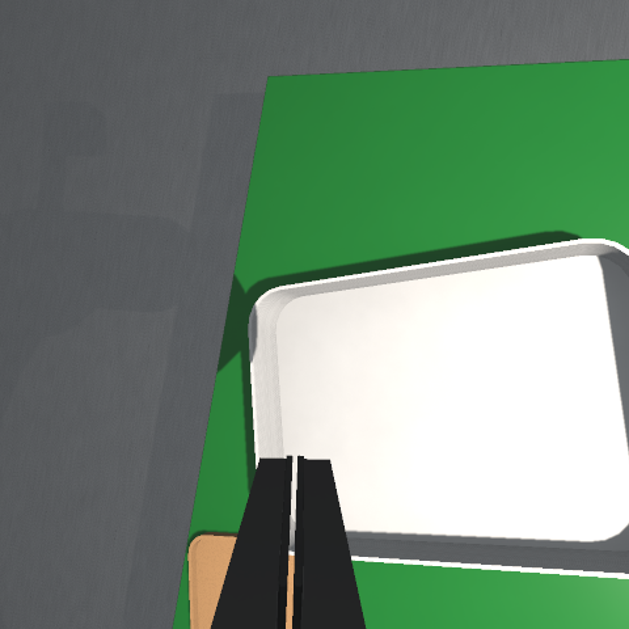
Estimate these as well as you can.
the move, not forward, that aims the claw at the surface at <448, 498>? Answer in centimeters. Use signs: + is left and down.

-11.2, +21.9

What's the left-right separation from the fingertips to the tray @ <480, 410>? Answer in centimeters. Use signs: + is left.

-13.6

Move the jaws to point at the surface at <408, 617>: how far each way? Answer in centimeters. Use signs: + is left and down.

-8.1, +31.3

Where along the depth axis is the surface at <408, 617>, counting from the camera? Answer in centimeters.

42.9

